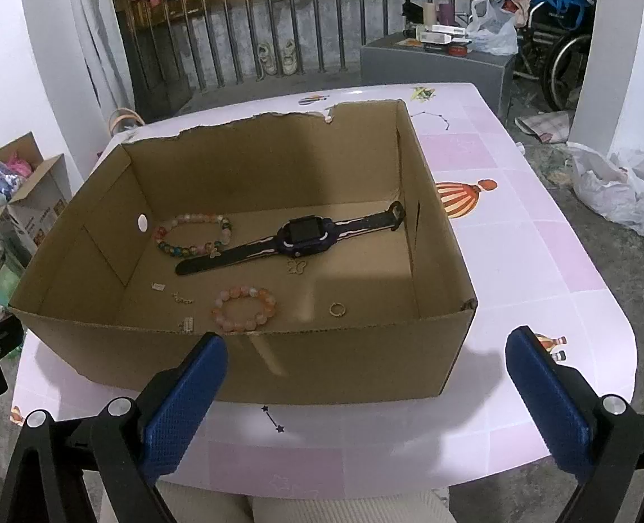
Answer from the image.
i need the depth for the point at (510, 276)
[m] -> The depth is 0.267 m.
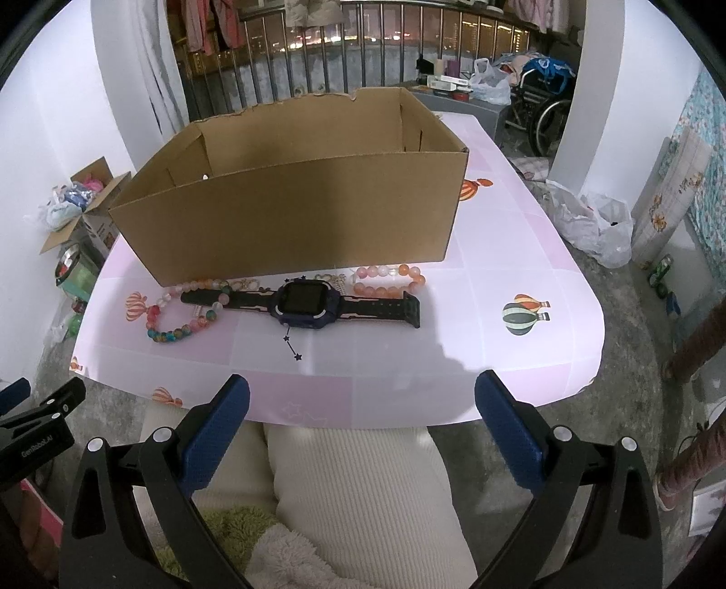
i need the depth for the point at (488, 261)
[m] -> The depth is 0.255 m.
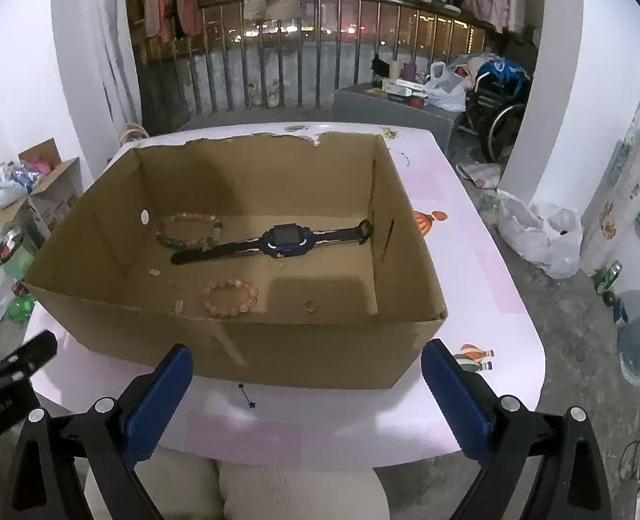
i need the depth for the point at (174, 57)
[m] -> The depth is 1.654 m.
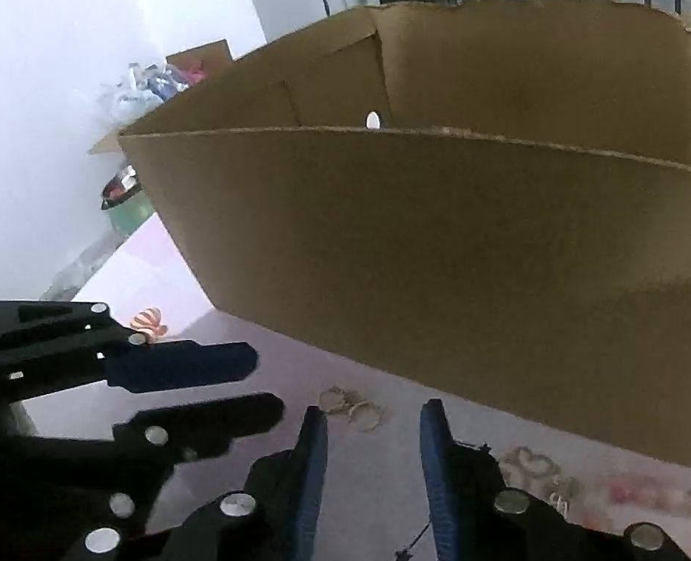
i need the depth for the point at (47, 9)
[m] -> The depth is 1.035 m.
